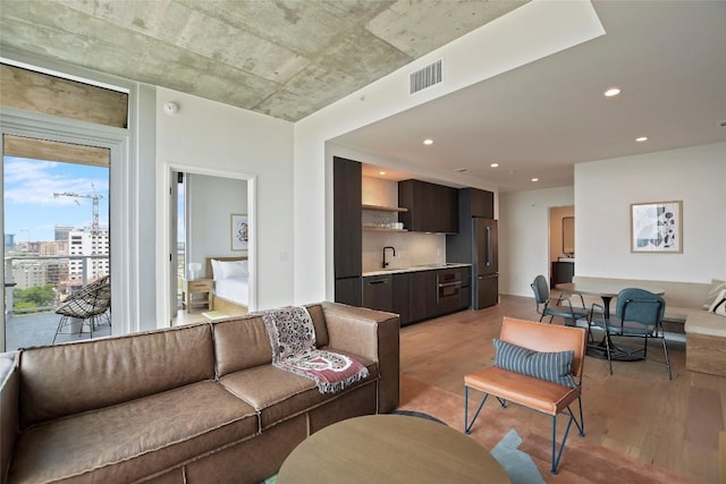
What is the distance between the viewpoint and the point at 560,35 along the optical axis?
7.30 feet

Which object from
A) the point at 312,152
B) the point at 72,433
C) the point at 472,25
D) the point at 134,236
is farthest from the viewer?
the point at 312,152

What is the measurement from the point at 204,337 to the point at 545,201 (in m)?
8.07

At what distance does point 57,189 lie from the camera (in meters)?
3.31

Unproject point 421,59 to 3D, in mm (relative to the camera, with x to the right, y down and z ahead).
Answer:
(542, -1695, 3092)

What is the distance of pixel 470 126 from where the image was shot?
3.71 metres

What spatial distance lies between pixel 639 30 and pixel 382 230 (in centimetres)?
401

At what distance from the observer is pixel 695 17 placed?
6.28 feet

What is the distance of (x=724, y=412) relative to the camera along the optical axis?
2596mm

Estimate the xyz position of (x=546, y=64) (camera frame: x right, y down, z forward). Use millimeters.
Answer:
(1321, -1284, 2402)

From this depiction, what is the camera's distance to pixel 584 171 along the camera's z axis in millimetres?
5500

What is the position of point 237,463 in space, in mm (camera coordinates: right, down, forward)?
(-658, 1161, 1749)

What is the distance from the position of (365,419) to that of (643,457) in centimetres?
181

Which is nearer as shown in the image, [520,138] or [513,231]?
[520,138]

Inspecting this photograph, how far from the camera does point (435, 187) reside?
21.2 ft

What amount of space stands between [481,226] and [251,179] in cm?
471

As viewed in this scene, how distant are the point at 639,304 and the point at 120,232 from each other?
18.0 ft

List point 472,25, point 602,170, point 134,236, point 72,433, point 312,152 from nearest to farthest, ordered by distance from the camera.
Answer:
point 72,433, point 472,25, point 134,236, point 312,152, point 602,170

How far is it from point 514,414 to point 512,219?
6884 millimetres

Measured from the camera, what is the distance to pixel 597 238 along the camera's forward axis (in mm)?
5402

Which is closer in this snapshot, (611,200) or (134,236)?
(134,236)

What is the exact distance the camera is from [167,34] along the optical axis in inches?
109
